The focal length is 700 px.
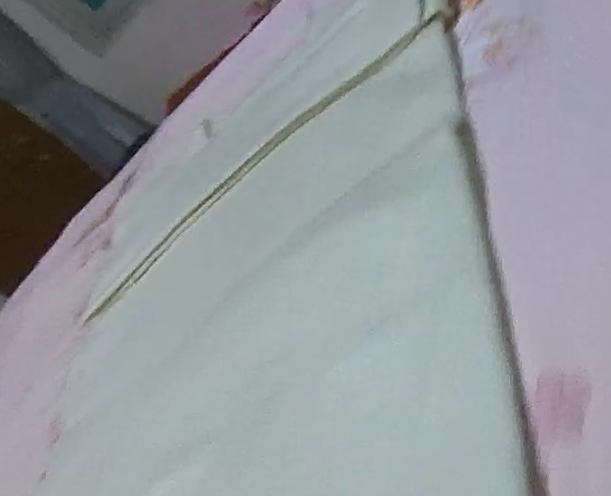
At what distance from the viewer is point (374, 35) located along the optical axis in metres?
0.441

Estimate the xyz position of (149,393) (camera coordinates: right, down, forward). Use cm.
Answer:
(-9.2, 7.9, 38.8)

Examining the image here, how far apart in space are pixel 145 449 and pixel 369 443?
0.584 ft

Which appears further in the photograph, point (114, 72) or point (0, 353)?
point (114, 72)

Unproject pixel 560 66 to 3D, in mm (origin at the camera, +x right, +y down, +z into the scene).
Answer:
(96, -75, 256)

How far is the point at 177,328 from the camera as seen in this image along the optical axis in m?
0.404

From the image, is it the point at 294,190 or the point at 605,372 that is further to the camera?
the point at 294,190

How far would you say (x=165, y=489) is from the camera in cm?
30.8

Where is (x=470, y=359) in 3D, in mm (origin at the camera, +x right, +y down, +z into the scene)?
(49, 33, 200)

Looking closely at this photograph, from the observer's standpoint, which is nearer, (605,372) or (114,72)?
(605,372)

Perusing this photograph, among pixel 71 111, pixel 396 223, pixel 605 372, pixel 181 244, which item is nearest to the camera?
pixel 605 372

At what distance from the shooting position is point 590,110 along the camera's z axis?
226mm

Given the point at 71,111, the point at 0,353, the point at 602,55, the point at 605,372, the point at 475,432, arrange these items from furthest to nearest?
the point at 71,111
the point at 0,353
the point at 602,55
the point at 475,432
the point at 605,372

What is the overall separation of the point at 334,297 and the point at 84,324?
15.30 inches

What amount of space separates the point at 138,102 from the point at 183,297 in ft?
6.772

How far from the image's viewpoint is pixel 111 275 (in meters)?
0.608

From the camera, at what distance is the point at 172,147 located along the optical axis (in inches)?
27.96

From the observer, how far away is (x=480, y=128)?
0.899 feet

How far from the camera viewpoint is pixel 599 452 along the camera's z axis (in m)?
0.147

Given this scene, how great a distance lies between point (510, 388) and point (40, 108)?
2312 millimetres

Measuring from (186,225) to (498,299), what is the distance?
338 mm

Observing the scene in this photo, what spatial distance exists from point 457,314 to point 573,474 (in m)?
0.076

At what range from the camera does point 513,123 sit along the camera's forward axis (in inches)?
10.14
